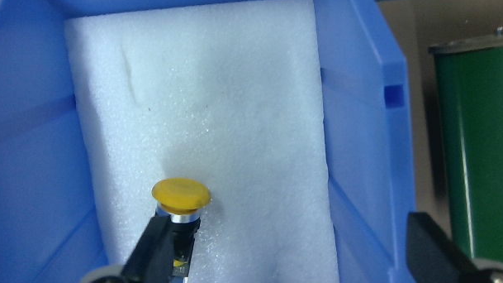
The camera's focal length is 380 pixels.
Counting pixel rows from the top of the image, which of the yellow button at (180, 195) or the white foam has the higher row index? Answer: the yellow button
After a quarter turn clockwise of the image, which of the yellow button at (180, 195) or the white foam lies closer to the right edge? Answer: the white foam
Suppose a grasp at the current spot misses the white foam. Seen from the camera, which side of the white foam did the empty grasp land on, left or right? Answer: right
